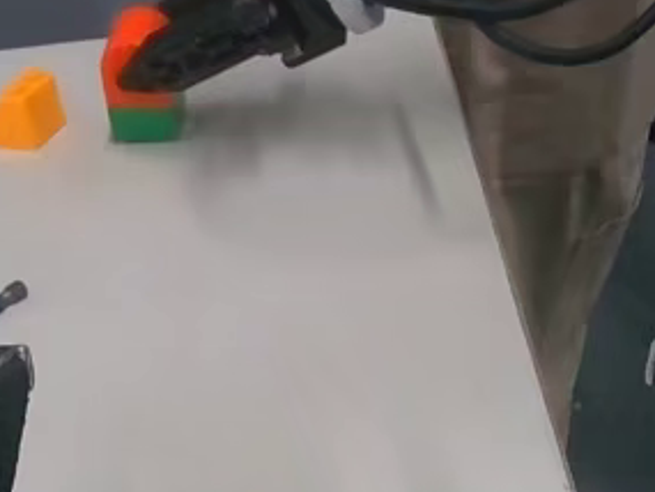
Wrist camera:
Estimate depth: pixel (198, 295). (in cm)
Its depth is about 32.6 cm.
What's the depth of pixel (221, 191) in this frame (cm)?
Looks like 38.6 cm.
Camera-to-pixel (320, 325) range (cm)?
I'd say 30.8 cm.
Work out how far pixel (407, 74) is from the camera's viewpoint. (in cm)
Roughly 47.1 cm.
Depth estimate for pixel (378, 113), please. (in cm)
About 43.5 cm.
